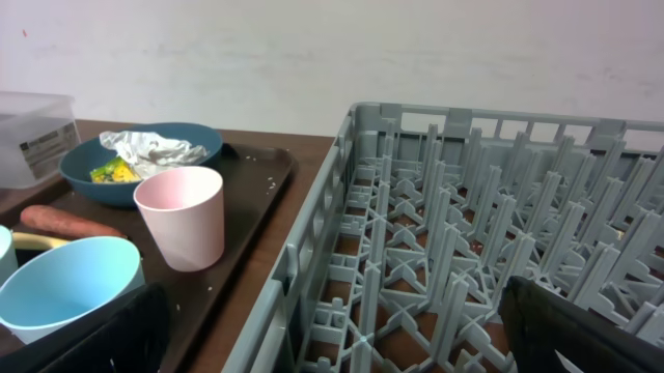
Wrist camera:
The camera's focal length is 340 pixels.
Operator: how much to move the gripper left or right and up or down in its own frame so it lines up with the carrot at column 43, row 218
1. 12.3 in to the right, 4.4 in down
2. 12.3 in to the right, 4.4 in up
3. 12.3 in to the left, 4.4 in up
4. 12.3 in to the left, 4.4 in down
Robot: 4
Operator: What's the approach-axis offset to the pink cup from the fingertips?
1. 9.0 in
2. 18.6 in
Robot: 1
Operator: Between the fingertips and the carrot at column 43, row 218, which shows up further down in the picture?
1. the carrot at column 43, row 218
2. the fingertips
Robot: 2
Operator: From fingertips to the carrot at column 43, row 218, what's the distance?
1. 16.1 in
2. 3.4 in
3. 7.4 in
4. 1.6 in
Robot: 1
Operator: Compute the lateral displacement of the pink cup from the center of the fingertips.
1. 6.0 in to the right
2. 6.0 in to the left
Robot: 2
